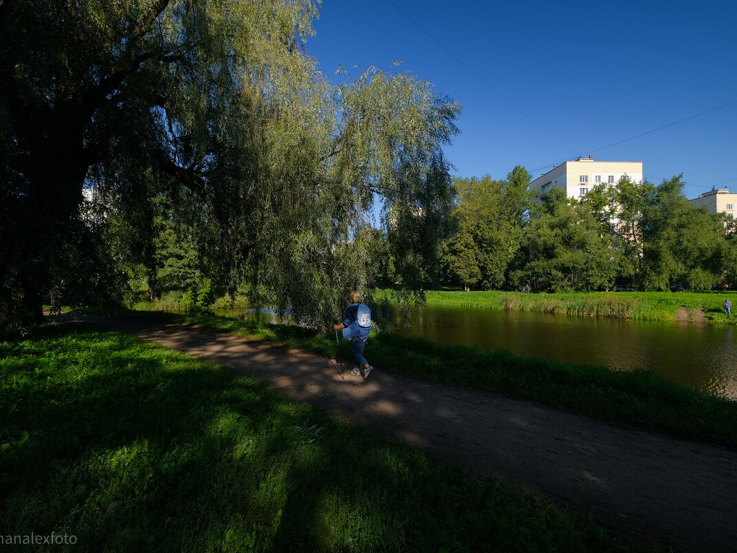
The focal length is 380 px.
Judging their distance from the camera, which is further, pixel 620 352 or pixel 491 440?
pixel 620 352

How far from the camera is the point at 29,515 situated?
2.50 meters

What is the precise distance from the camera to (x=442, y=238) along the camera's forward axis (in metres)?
10.4

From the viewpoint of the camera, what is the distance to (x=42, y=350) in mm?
7100

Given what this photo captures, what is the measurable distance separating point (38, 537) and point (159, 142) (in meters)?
9.06

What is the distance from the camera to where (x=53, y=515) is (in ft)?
8.31

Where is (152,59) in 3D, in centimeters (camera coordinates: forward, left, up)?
(860, 489, 493)

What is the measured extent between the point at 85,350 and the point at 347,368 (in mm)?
5211

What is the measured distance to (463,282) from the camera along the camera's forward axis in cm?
4924

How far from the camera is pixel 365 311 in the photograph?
6.86 meters

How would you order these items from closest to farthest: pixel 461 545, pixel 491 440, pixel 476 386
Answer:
1. pixel 461 545
2. pixel 491 440
3. pixel 476 386

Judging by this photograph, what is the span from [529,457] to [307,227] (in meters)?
6.38

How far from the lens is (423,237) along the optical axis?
1003 cm

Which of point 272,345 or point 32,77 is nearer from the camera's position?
point 32,77

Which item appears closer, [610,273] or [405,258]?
[405,258]

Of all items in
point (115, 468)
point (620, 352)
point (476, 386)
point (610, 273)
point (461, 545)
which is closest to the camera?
point (461, 545)

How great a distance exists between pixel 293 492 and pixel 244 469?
0.52 meters

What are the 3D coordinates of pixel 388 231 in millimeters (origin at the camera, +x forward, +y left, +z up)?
(9811, -515, 1164)

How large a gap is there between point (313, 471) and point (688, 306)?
33.9 m

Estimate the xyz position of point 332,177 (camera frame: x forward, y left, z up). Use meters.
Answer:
(8.76, 0.83, 2.28)

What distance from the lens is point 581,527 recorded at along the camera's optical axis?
283 cm

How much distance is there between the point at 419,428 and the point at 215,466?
7.88ft

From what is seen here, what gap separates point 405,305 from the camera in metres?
10.4
